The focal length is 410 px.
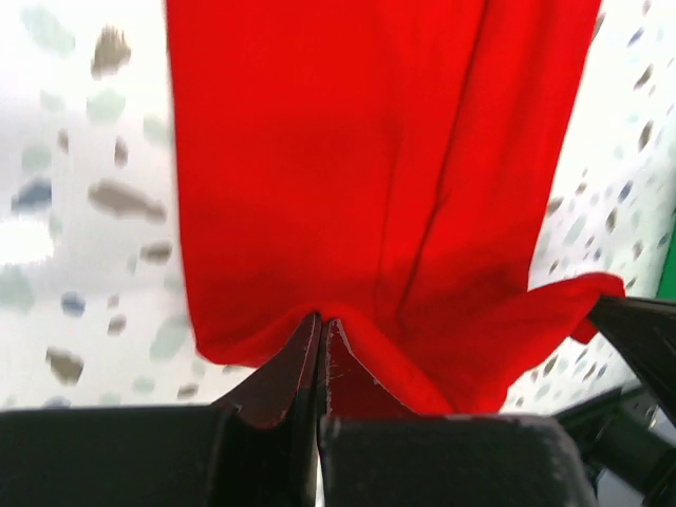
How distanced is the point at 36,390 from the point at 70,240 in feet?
0.241

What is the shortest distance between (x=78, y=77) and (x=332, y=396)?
0.159 meters

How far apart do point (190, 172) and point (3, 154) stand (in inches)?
2.64

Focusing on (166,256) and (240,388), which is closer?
(240,388)

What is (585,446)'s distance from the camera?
428mm

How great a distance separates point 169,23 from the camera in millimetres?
162

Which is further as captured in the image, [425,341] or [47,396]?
[425,341]

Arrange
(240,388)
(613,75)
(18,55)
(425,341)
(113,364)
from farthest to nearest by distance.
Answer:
1. (613,75)
2. (425,341)
3. (113,364)
4. (18,55)
5. (240,388)

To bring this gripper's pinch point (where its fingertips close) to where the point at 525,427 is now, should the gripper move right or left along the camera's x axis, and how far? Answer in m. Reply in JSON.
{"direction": "right", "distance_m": 0.023}

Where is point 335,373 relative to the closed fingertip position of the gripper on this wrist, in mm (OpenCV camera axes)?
(6, 2, -56)

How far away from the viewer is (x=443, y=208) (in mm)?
256

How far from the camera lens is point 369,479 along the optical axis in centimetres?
3.0

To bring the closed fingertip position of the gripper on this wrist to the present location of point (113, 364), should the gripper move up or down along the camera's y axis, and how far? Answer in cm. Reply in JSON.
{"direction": "down", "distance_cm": 2.8}

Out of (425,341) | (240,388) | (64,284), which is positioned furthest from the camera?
(425,341)

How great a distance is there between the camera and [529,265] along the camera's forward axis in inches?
12.12

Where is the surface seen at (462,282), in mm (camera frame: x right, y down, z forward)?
(79, 17, 279)

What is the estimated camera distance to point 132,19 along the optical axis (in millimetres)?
158

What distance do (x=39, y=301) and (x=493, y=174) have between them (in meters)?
0.256

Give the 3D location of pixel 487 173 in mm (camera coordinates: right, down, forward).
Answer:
(91, -53, 263)

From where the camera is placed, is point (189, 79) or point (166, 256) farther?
point (166, 256)

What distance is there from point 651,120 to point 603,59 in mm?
87

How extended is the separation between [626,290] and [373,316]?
292 mm

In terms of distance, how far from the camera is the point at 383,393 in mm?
81

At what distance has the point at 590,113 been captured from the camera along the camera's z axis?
29.3 centimetres

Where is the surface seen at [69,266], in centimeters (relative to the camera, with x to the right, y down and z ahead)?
(-11.9, 0.4, 17.6)

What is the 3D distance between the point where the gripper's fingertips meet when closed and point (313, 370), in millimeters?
54

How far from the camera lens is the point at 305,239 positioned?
0.723 feet
